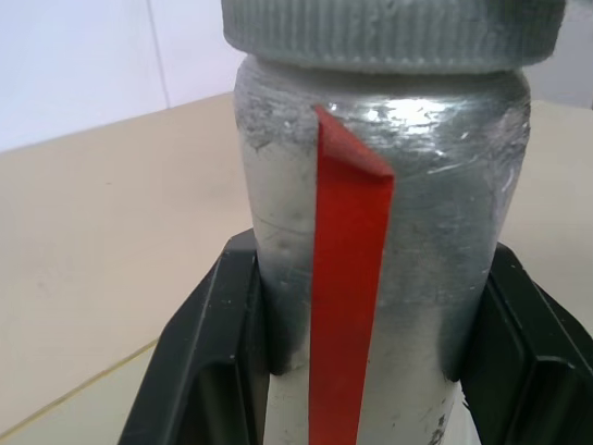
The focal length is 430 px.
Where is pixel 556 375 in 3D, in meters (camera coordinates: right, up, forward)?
(0.037, -0.022, 0.059)

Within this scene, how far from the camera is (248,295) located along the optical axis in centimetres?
6.9

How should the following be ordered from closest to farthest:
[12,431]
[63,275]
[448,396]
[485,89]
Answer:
[485,89] → [448,396] → [12,431] → [63,275]

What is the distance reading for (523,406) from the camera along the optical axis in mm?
63

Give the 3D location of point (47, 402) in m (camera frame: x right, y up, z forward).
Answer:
(-0.133, -0.096, 0.235)

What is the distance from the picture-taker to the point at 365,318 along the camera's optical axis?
0.206 ft

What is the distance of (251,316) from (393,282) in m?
0.02

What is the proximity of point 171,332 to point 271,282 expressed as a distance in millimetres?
17

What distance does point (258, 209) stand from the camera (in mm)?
66

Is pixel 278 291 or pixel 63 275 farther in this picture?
pixel 63 275

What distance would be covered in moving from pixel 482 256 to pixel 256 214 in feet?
0.12

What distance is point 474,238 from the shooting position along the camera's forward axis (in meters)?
0.06

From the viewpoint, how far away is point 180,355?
0.06 m

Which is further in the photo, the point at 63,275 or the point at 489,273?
the point at 63,275

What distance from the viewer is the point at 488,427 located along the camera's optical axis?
7.0 cm

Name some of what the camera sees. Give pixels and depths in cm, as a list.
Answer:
- jar (384, 280): 6.1 cm

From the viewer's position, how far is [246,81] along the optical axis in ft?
0.20

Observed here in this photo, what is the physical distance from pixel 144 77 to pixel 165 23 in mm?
80
